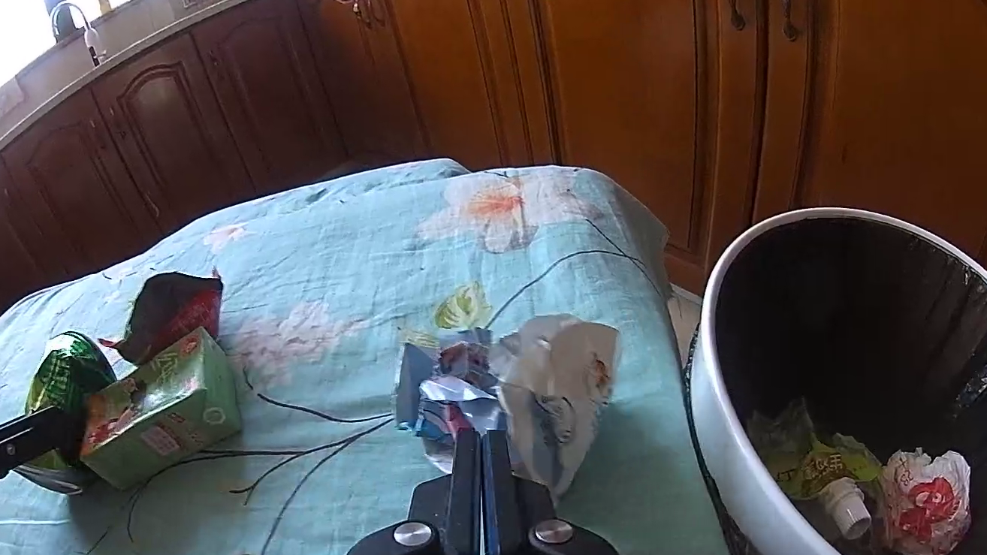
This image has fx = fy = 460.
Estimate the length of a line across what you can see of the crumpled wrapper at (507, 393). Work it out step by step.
True span ≈ 6.7 cm
Opposite edges: (398, 369), (600, 414)
Span in the image = √((600 - 398)² + (414 - 369)²) = 207 px
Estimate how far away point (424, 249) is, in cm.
26.2
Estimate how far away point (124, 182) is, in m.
1.07
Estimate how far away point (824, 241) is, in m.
0.19
